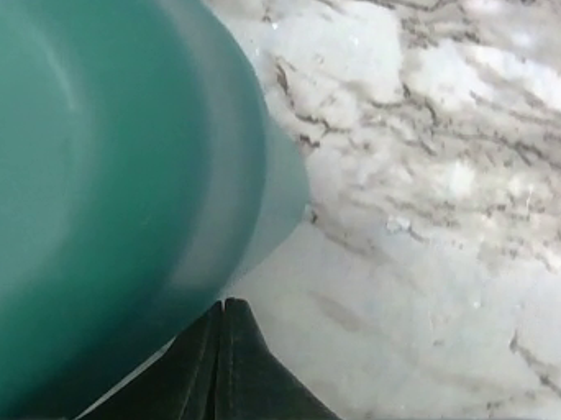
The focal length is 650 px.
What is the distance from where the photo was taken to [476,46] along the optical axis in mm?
198

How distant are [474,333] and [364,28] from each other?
0.100 metres

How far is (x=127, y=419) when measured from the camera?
80 millimetres

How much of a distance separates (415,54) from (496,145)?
3.7cm

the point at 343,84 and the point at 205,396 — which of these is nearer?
the point at 205,396

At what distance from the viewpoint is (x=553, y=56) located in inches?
7.69

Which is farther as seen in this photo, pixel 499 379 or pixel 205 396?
pixel 499 379

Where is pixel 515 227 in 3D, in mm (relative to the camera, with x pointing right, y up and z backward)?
(71, -5, -197)

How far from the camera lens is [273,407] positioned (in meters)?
0.084

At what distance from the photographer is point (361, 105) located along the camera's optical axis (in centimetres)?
20.3

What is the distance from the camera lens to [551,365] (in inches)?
7.70

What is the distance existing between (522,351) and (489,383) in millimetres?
14

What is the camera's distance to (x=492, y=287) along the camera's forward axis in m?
0.198

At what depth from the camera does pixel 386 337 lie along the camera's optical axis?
0.662 feet

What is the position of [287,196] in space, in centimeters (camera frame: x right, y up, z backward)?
(0.2, 0.4, -19.9)

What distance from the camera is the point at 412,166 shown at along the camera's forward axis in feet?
0.658

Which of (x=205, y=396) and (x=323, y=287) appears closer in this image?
(x=205, y=396)

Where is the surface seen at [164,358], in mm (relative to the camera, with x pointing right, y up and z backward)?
(-19, -24, -104)

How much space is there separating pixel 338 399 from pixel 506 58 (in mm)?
117

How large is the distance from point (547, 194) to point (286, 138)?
80 millimetres

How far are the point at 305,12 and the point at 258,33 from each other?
0.016 m
